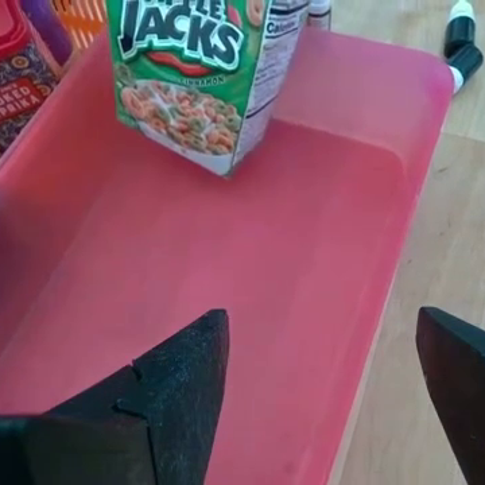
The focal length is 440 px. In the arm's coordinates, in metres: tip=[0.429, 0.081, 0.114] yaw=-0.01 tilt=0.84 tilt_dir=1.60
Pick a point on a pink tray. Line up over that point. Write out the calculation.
Pink tray: at (104, 241)
Going straight down, the gripper lands at: (311, 398)
Gap right in the image ~ -0.118 m
Gap up in the image ~ 0.087 m
Image right, in the arm's axes = (cos(yaw), sin(yaw)) = (cos(-0.01), sin(-0.01)) = (1.000, -0.010)
Image up, in the arm's axes = (-sin(yaw), cos(yaw)) = (0.010, 1.000)
Move = gap right * image right + gap up * image up = -0.118 * (1.000, -0.010) + 0.087 * (0.010, 1.000) = (-0.117, 0.088) m
New position = tip + move = (0.429, 0.081) + (-0.117, 0.088) = (0.312, 0.169) m
Distance to move = sqrt((-0.117)**2 + 0.088**2) = 0.146 m
Lined up to begin with (within 0.02 m)? 0.146 >= 0.02, so no
